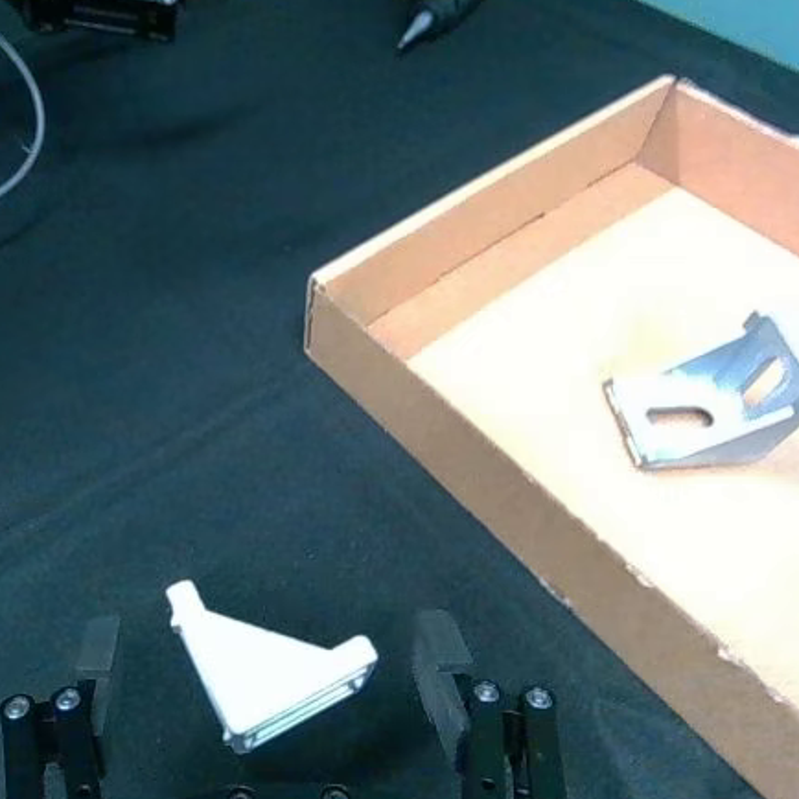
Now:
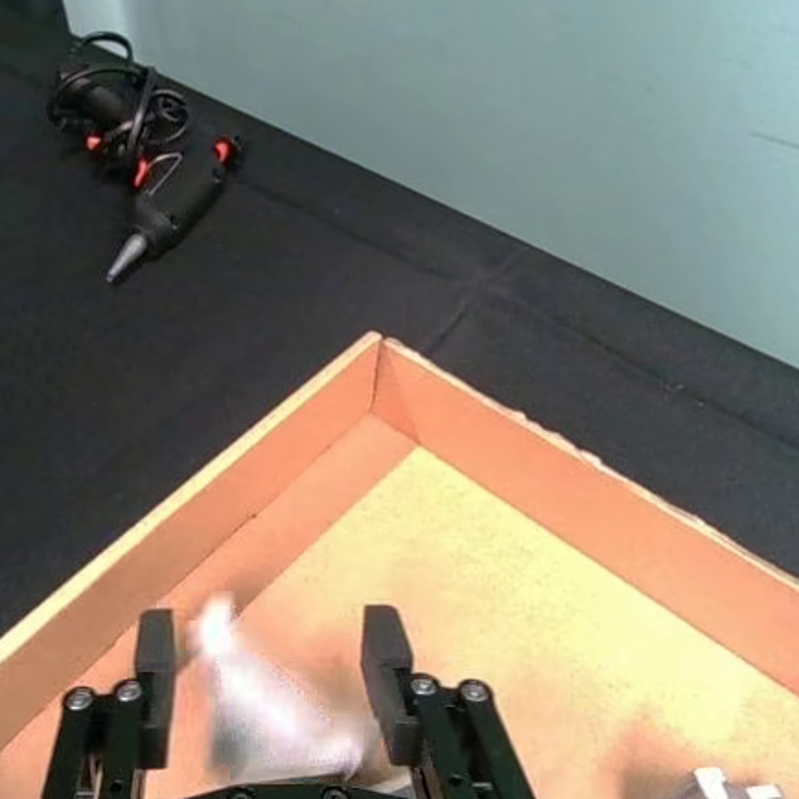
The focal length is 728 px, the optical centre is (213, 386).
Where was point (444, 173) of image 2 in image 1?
hidden
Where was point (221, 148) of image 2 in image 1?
out of view
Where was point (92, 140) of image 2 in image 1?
out of view
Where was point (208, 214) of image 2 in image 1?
[475, 12]
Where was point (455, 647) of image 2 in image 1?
[712, 312]
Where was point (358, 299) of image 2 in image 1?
[615, 85]
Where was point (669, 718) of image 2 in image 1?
out of view
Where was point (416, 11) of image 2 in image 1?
out of view
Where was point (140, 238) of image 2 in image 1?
[429, 14]
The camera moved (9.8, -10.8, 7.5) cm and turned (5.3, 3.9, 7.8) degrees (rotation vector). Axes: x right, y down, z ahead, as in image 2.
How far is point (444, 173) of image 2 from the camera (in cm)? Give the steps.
Match in image 1: hidden, so can't triangulate
Estimated depth ≈ 70.2 cm
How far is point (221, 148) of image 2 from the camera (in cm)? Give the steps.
Match in image 1: out of view, so can't triangulate
Estimated depth ≈ 38.6 cm
